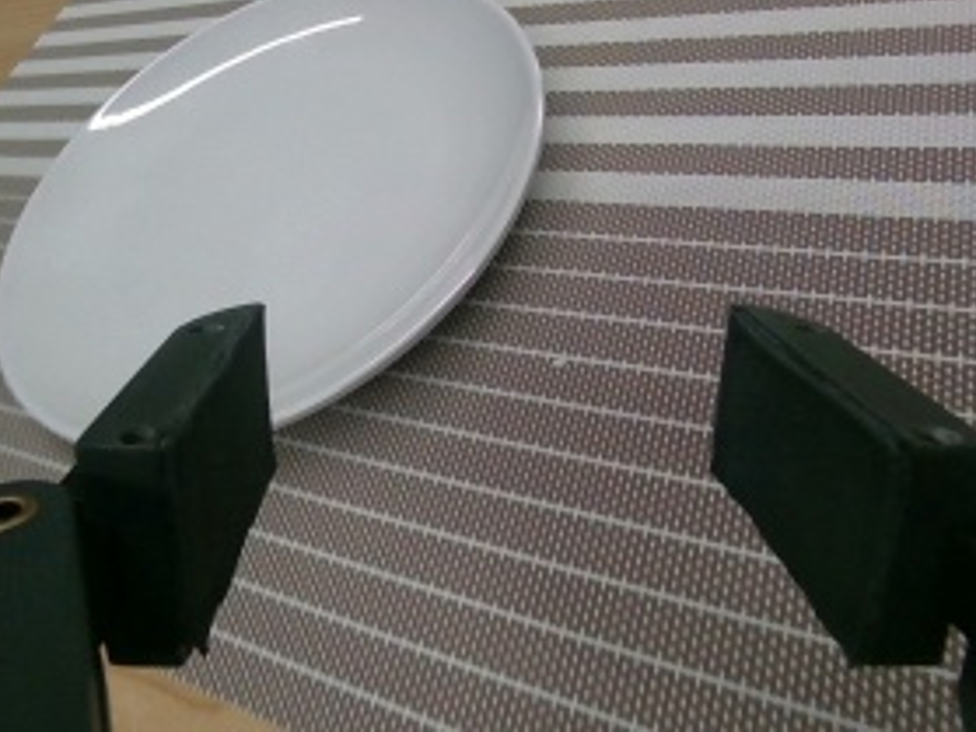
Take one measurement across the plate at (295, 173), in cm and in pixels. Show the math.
Actual size ≈ 19.4 cm
Edge pixels: (9, 387), (527, 42)
Apparent size = sqrt((527 - 9)^2 + (387 - 42)^2) = 622 px
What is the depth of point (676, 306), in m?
0.191
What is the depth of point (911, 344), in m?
0.165
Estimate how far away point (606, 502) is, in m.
0.170
